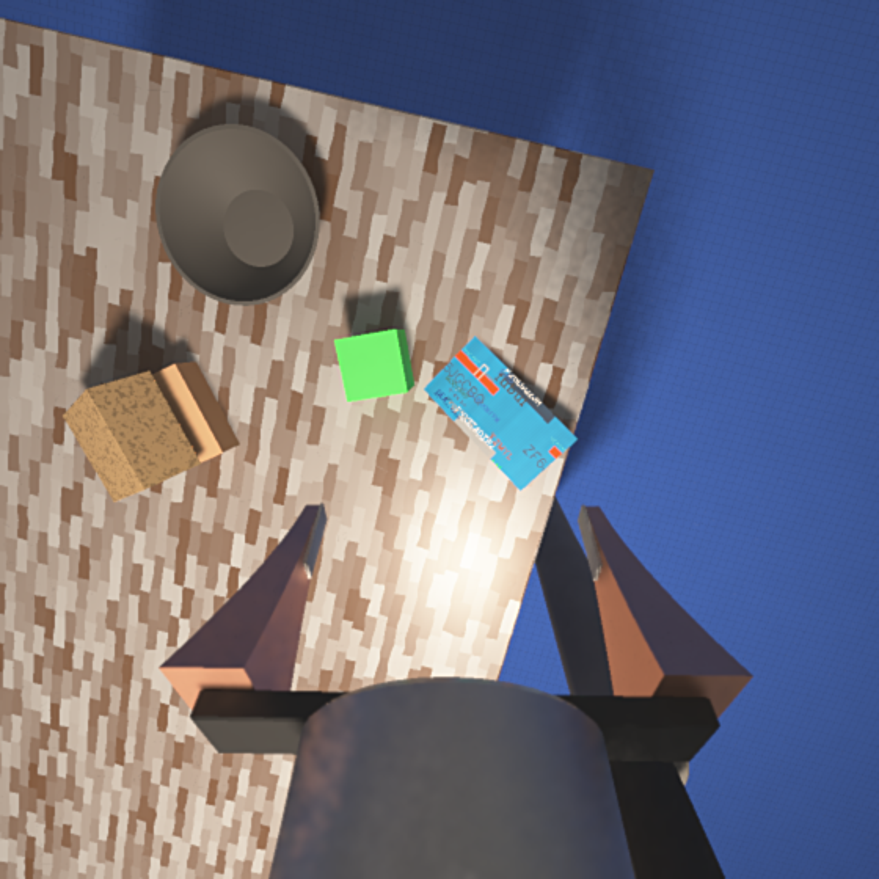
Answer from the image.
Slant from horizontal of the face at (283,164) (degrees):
52
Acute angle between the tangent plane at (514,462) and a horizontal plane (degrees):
13
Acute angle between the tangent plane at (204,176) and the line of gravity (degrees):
40
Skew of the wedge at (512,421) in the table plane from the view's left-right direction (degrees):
44
